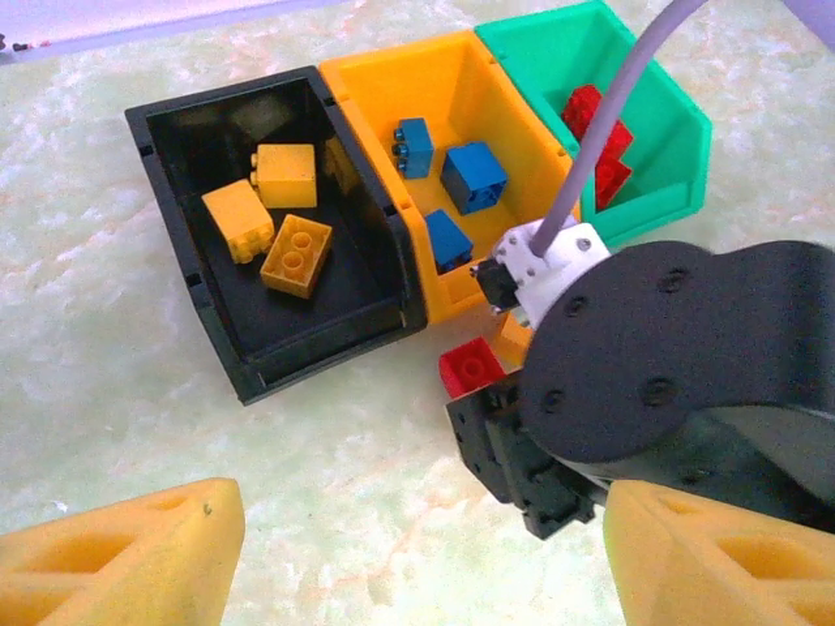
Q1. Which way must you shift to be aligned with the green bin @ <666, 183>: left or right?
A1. right

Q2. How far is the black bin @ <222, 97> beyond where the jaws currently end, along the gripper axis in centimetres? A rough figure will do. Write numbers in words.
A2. twenty-seven centimetres

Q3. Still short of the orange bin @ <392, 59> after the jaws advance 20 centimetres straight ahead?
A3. yes

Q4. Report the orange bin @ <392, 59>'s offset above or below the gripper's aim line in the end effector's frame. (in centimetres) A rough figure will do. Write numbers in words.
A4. up: five centimetres

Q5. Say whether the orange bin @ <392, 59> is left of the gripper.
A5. yes

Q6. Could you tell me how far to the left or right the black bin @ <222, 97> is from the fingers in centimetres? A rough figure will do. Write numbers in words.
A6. left: thirteen centimetres

